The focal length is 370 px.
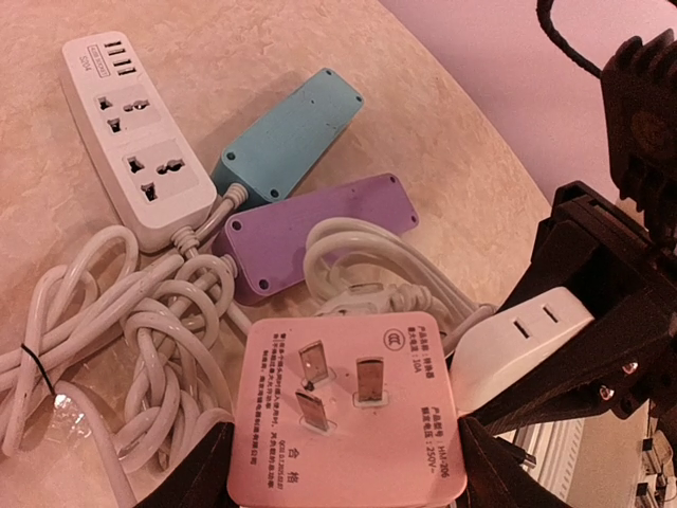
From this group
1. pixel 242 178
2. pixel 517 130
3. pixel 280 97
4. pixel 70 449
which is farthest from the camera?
pixel 517 130

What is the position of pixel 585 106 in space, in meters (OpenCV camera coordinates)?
(0.413, -0.249, 0.500)

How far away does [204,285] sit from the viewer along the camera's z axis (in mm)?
187

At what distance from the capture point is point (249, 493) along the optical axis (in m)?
0.076

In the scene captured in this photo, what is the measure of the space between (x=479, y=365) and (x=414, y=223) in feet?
0.687

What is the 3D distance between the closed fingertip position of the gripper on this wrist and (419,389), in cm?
2.5

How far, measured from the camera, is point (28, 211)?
0.162 meters

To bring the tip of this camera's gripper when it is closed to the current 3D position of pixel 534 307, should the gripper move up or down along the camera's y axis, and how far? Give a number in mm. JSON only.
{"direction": "up", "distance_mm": 34}

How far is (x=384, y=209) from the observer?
283 mm

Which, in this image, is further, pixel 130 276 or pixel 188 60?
pixel 188 60

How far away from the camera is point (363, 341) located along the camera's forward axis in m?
0.109

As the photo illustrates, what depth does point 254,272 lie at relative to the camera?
20.1 cm

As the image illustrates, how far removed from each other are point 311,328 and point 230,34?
310 mm

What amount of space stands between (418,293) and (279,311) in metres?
0.112

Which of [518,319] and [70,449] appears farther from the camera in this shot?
[70,449]

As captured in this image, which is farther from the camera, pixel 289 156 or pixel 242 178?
pixel 289 156

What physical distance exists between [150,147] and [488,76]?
1.912 feet

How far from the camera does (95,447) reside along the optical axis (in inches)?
5.73

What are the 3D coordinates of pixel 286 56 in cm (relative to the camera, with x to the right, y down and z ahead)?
(-5.3, -19.4, 33.0)

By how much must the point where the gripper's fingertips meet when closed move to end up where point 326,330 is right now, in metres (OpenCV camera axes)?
(-0.005, -0.028, 0.018)

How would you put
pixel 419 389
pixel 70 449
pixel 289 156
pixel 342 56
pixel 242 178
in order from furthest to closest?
pixel 342 56 > pixel 289 156 > pixel 242 178 > pixel 70 449 > pixel 419 389

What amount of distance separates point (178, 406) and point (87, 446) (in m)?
0.060

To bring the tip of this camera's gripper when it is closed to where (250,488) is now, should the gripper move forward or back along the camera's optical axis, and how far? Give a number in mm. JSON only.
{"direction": "back", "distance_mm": 17}

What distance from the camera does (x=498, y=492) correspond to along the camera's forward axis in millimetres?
63

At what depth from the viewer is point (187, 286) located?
0.176m

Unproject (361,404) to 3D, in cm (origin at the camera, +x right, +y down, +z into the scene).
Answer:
(0.6, 4.0, 9.4)
